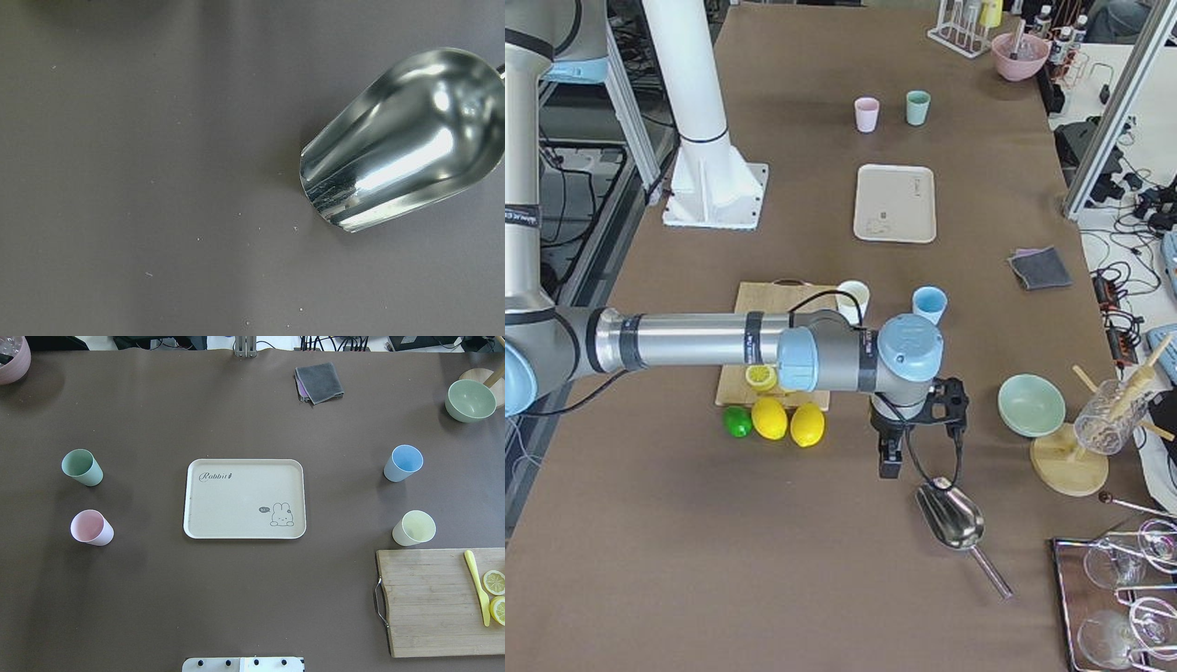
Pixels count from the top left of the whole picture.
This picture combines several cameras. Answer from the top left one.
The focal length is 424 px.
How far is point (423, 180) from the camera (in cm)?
29.4
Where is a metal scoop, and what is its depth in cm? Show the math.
Pixel: (409, 139)
Endpoints: (417, 54), (477, 182)
Span in pixels = √((477 − 417)² + (182 − 54)²) = 141 px
True span ≈ 9.6 cm
Depth = focal length × true span / span in pixels = 424 × 9.6 / 141 = 28.9 cm
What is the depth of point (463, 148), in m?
0.288
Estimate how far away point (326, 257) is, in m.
0.324
